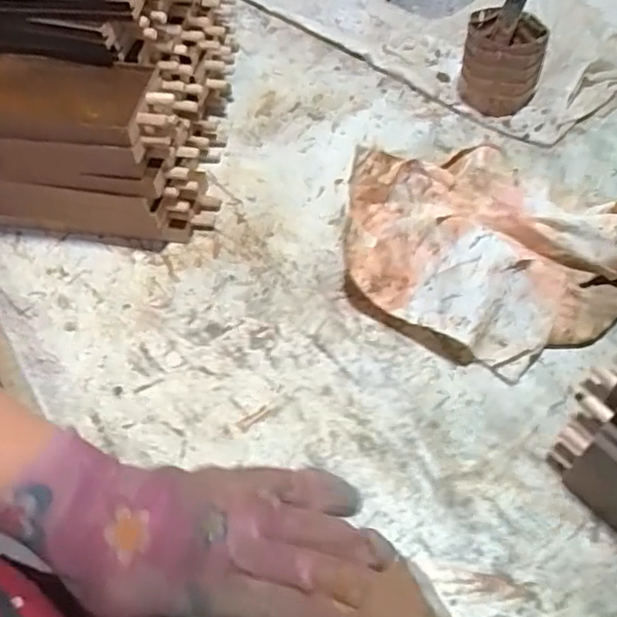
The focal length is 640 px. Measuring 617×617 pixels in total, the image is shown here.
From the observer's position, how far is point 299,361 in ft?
1.444

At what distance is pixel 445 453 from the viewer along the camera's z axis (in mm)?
399

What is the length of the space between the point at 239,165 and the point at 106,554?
0.336 meters

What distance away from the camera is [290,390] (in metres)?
0.428

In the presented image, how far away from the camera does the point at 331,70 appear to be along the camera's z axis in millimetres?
621

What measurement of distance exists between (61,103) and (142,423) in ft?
0.695

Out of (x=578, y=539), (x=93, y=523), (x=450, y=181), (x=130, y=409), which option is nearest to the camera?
(x=93, y=523)

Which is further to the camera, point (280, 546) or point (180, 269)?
point (180, 269)

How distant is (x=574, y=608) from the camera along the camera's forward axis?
34.7 cm

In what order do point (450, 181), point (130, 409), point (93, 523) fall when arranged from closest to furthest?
point (93, 523), point (130, 409), point (450, 181)

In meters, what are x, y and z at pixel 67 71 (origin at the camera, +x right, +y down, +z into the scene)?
(-0.162, -0.160, 0.435)

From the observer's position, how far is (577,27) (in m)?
0.599

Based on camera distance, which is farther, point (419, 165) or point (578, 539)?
point (419, 165)

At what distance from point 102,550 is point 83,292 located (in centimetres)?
21.5

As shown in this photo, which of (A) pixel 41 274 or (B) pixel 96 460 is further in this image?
(A) pixel 41 274

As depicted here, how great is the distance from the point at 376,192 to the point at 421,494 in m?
0.218

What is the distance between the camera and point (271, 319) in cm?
46.0

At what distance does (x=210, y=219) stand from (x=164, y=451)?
195 millimetres

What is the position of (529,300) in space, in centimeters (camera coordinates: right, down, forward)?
(15.1, -0.6, 42.8)

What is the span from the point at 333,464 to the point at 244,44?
453mm

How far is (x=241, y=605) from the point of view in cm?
32.4

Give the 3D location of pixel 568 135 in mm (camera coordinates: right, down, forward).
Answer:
(231, -154, 547)

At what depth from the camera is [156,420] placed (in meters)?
0.422
